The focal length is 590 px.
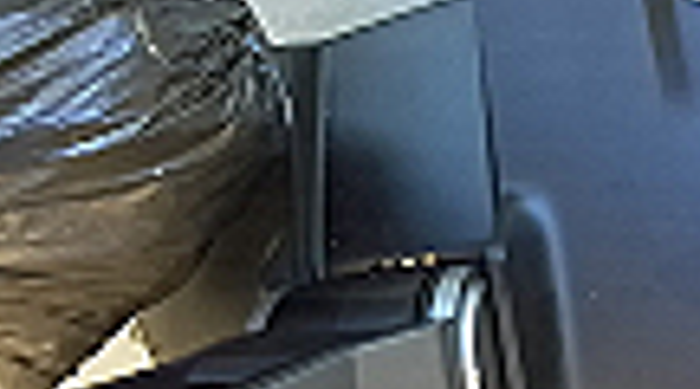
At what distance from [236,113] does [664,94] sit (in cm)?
29.7

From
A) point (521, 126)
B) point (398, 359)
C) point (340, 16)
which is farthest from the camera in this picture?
point (340, 16)

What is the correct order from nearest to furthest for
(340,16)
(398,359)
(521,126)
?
(398,359) → (521,126) → (340,16)

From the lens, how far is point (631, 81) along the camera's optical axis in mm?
402

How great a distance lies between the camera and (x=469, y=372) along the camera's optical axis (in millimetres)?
375

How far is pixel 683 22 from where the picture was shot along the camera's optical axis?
38.5cm

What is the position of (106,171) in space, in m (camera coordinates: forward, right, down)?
(0.362, -0.141, -0.013)

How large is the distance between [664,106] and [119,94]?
35.4 centimetres

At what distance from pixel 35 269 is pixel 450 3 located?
0.379 metres

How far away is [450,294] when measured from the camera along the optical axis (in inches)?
15.41

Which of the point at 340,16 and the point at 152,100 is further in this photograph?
the point at 340,16

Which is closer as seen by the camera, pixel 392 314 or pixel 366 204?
pixel 392 314

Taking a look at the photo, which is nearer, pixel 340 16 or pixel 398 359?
pixel 398 359

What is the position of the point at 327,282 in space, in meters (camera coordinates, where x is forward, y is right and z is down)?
(0.452, -0.016, 0.067)

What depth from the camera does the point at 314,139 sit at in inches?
23.17

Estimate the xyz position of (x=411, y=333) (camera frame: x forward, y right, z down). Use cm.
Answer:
(35.2, 3.8, 8.4)

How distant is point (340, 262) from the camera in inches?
22.54

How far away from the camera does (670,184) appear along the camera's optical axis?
38.0cm

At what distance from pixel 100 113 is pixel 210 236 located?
115mm

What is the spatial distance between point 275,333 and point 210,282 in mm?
195

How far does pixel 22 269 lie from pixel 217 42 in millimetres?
184

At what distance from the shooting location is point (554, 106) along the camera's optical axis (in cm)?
43.3

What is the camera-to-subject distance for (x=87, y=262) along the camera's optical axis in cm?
37.6
